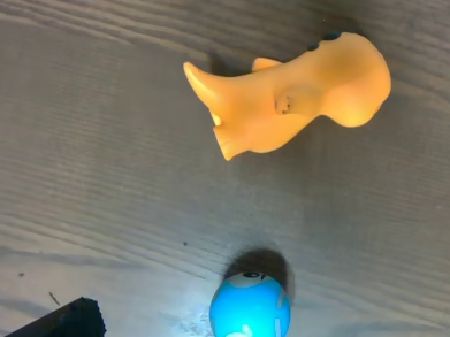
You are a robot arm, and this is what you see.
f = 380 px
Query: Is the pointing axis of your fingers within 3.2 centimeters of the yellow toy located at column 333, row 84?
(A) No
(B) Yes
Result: (A) No
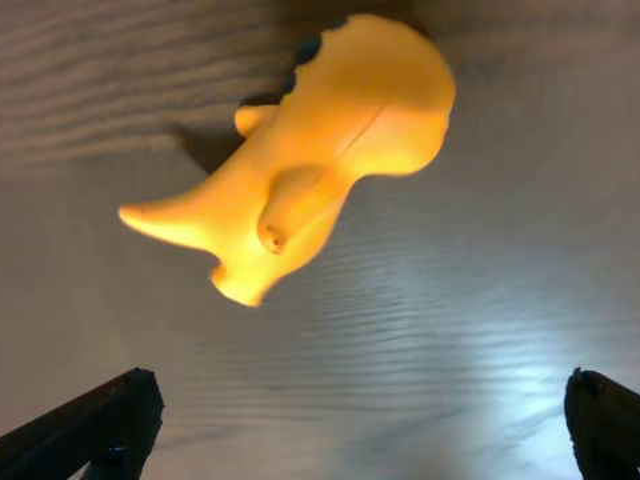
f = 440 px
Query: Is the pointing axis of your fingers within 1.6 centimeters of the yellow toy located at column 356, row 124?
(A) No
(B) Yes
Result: (A) No
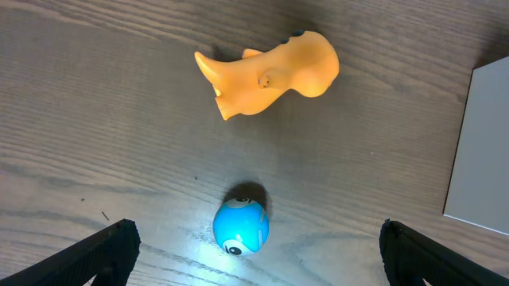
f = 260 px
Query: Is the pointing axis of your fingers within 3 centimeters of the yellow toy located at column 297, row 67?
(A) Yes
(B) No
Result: (B) No
